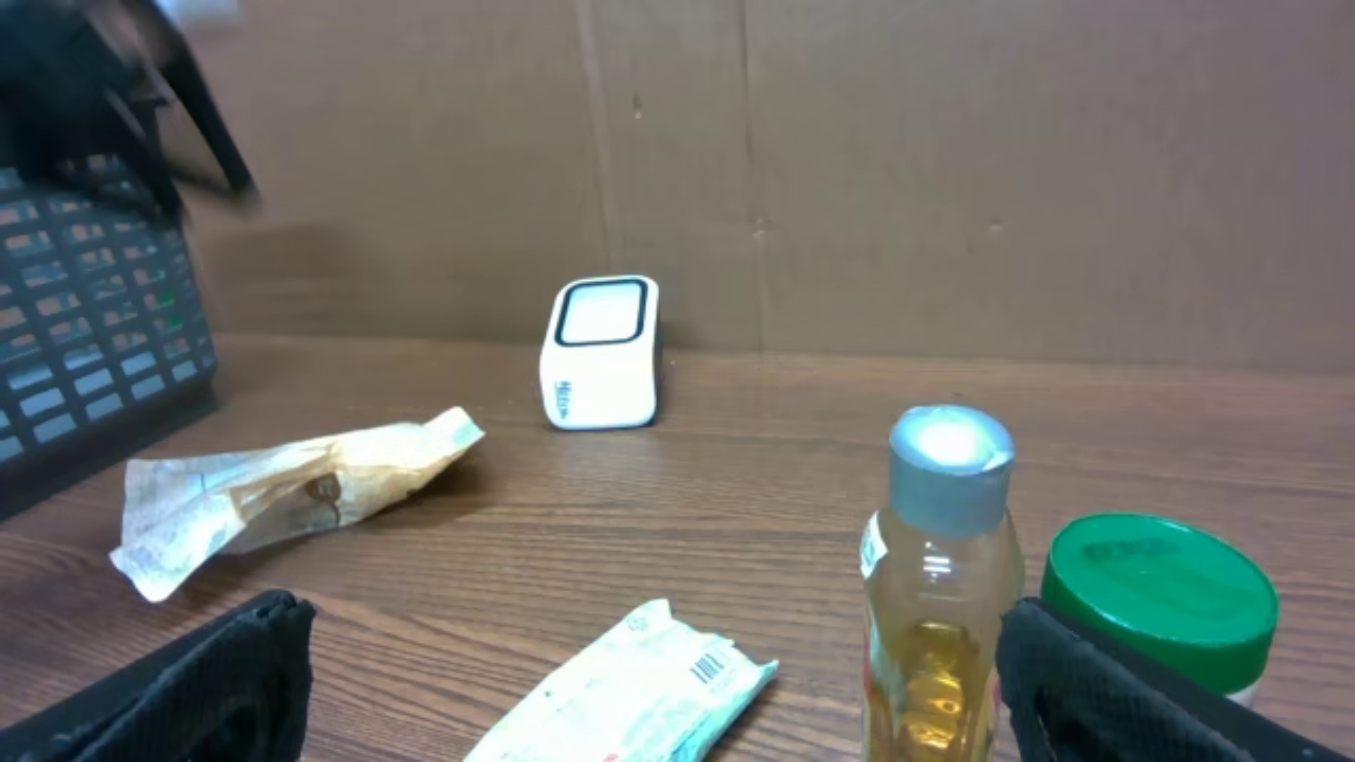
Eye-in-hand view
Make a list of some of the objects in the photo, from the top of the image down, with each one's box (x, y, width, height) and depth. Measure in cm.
gray plastic basket: [0, 157, 216, 343]; 55.0 cm
clear plastic bottle: [862, 406, 163, 356]; 17.9 cm
white plastic packet: [110, 409, 373, 192]; 40.3 cm
green lidded container: [1042, 514, 237, 189]; 22.5 cm
white plastic packet: [466, 599, 313, 163]; 28.4 cm

